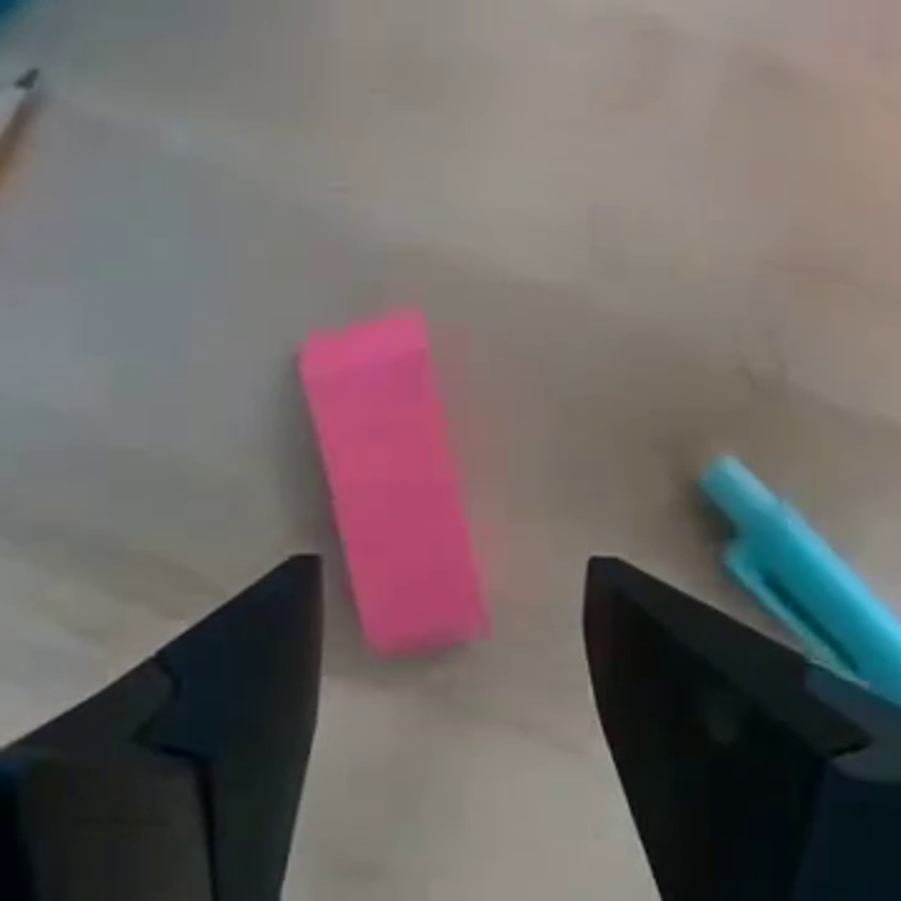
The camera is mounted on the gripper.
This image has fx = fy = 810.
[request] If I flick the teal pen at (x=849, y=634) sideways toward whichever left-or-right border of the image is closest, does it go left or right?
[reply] Right.
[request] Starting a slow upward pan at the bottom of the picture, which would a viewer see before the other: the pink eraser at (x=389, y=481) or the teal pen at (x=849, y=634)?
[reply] The teal pen.
